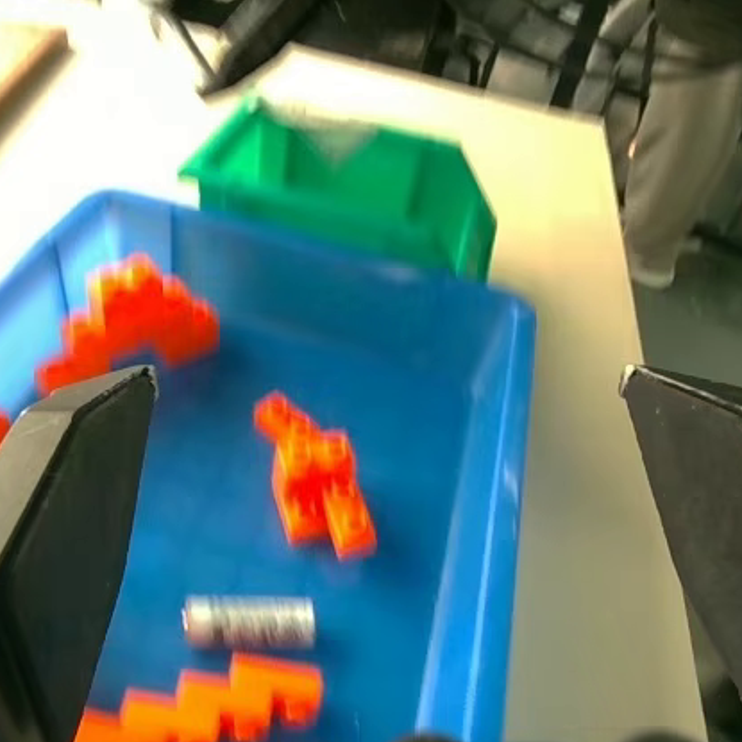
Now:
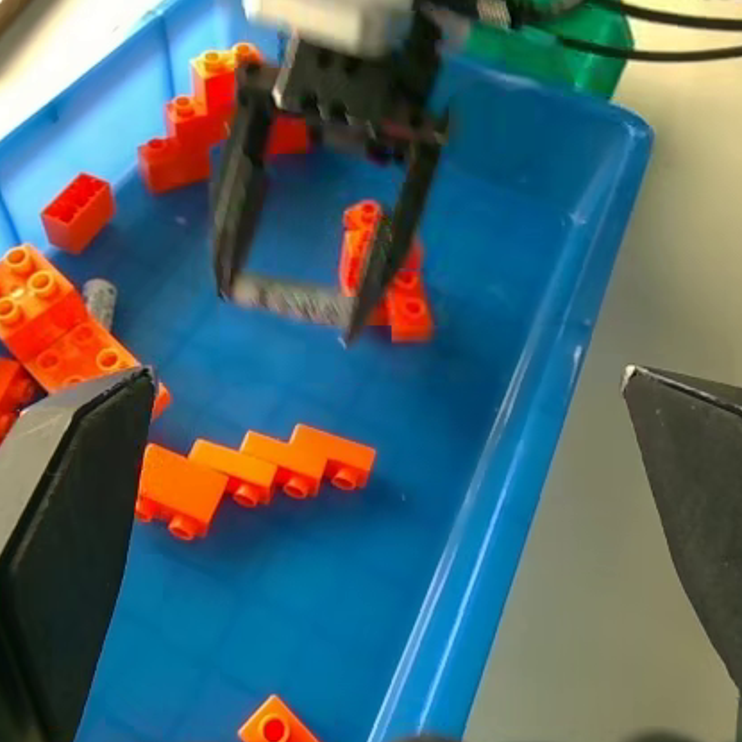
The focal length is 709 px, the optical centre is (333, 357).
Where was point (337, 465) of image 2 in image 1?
[283, 700]
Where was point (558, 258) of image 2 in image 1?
[467, 432]
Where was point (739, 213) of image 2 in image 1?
[617, 364]
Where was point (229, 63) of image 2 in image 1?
[125, 275]
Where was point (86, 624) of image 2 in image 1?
on the gripper
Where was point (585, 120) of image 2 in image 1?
[470, 303]
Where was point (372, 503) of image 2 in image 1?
[327, 734]
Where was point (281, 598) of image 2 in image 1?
out of view
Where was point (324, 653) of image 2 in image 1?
out of view
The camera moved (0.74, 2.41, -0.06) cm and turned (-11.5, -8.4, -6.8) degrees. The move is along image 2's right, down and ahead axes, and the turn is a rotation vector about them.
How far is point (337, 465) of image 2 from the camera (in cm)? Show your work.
Match in image 1: (283, 700)
Lens distortion: small
Without the rotation = (283, 700) rotated by (11.5, 8.4, 6.8) degrees = (358, 536)
Disparity in y = 536 - 465 = 71 px
Pixels from centre = 536 - 357 = 179 px
Depth = (focal length * move down - pixels from centre * move ahead) / disparity = (709 * 2.41 - 179 * (-0.06)) / 71 = (1708.69 - (-10.74)) / 71 = 1719.43 / 71 = 24.2 cm
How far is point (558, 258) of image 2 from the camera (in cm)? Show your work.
Match in image 1: (467, 432)
Lens distortion: small
Without the rotation = (467, 432) rotated by (11.5, 8.4, 6.8) degrees = (576, 312)
Disparity in y = 312 - 258 = 54 px
Pixels from centre = 312 - 357 = -45 px
Depth = (focal length * move down - pixels from centre * move ahead) / disparity = (709 * 2.41 - (-45) * (-0.06)) / 54 = (1708.69 - 2.7) / 54 = 1705.99 / 54 = 31.6 cm
